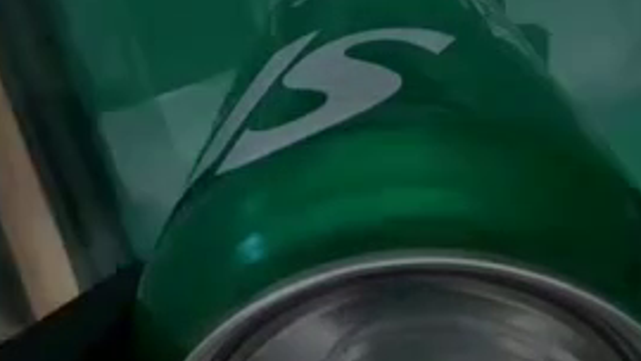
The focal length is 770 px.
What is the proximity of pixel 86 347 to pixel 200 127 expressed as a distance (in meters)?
0.228

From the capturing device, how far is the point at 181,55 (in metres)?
0.297

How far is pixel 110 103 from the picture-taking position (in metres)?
0.304

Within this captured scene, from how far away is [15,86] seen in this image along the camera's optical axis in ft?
1.006

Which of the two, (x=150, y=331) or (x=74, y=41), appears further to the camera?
(x=74, y=41)

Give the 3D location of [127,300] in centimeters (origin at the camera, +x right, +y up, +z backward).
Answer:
(-2.3, -1.4, -9.0)

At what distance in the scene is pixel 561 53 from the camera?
282 mm

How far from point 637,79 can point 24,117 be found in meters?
0.238

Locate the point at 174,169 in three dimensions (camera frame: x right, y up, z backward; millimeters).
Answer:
(-58, 4, -307)

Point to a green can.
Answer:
(404,148)

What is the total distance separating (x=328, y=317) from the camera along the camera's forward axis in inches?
3.34

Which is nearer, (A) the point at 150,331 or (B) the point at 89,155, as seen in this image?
(A) the point at 150,331

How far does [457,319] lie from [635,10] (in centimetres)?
22.8

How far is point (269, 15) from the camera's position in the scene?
28.7 cm

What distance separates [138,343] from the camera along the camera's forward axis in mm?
87

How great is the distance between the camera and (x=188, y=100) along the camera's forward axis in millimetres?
300

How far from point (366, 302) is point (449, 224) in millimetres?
13
